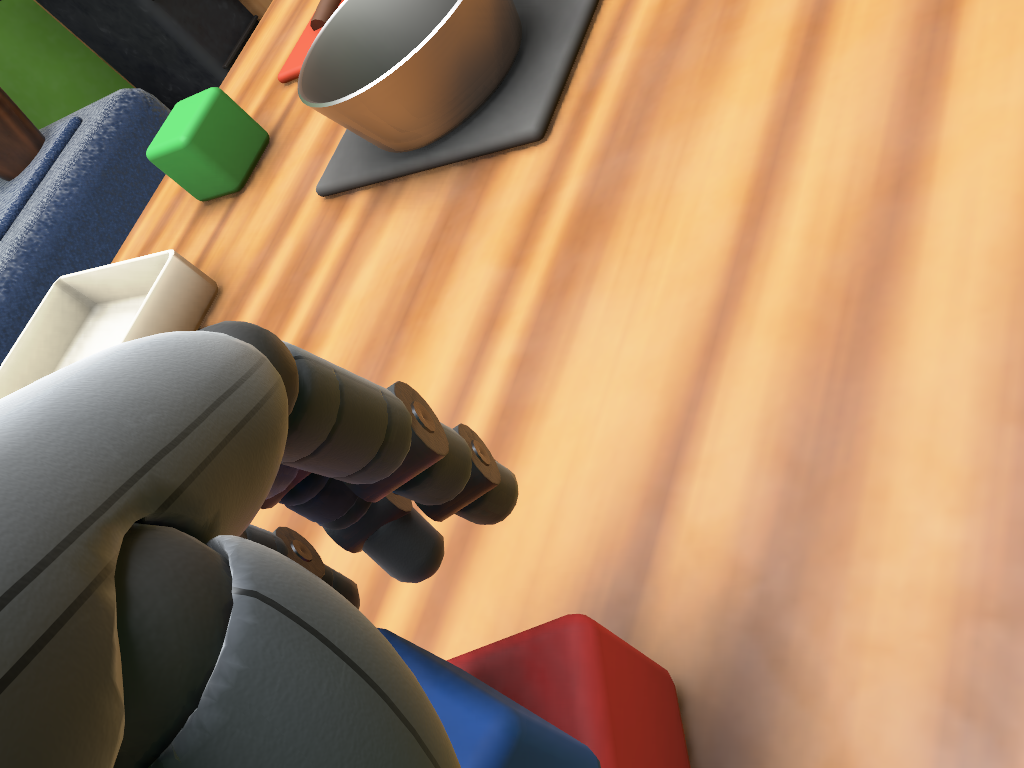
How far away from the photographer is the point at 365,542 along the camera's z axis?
0.689ft

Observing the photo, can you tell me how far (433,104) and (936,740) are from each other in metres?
0.335

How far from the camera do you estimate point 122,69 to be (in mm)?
2100

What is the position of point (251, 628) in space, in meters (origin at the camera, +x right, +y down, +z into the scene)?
(-0.023, 0.022, 0.082)

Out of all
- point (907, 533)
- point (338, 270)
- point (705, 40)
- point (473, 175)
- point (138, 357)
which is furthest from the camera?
point (338, 270)

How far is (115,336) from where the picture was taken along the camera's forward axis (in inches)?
22.67

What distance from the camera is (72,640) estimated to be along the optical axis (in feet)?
0.229

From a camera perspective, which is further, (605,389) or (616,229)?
(616,229)

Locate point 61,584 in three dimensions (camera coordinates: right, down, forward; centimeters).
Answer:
(-3.5, 1.6, 7.1)

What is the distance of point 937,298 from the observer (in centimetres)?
25.1

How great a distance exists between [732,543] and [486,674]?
0.078 metres

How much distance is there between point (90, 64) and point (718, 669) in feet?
10.085

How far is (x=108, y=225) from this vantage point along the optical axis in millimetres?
1894

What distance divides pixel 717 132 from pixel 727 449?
13.8cm

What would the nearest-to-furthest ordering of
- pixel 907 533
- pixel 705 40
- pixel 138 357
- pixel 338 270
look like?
pixel 138 357 < pixel 907 533 < pixel 705 40 < pixel 338 270

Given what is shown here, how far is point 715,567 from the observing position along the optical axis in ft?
0.812

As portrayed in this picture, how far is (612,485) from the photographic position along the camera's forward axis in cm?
28.3

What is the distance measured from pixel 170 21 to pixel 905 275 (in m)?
1.989

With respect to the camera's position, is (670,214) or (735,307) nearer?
(735,307)

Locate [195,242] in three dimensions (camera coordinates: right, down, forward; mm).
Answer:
(-203, -91, 589)

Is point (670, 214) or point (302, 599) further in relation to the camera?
point (670, 214)

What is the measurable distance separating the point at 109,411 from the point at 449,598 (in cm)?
21.6

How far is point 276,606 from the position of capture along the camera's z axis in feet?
0.280
